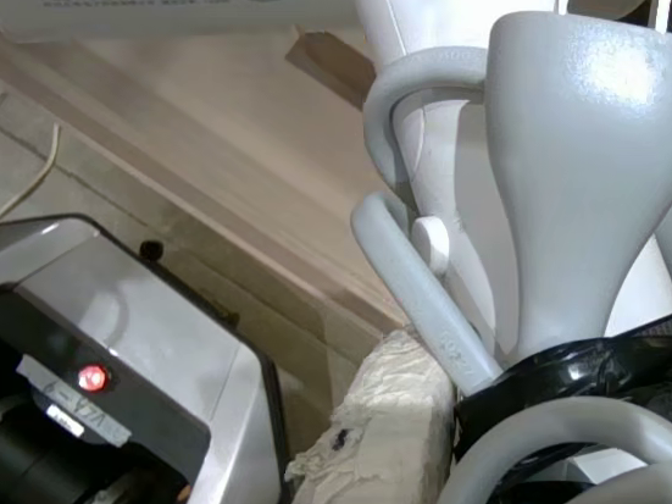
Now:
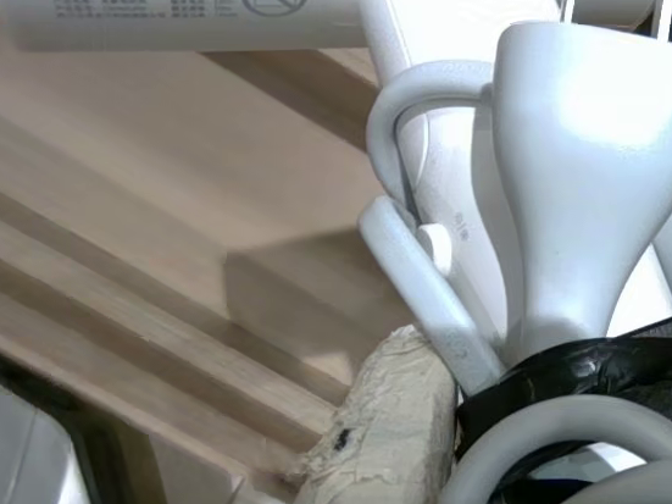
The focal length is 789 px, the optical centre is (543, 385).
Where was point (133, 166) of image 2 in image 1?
[319, 187]
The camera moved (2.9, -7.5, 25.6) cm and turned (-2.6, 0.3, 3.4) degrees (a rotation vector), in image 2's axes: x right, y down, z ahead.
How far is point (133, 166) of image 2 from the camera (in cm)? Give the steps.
Same point in image 1: (319, 187)
Lens distortion: small
Corrected for the turn = (319, 187) rotated by (2.6, -0.3, -3.4) degrees = (299, 162)
Disparity in x = 299 - 133 = 166 px
Pixels from centre = 299 - 543 = -244 px
Depth = (focal length * move right - pixels from centre * move ahead) / disparity = (789 * 2.9 - (-244) * 25.6) / 166 = (2288.1 - (-6246.4)) / 166 = 8534.5 / 166 = 51.4 cm
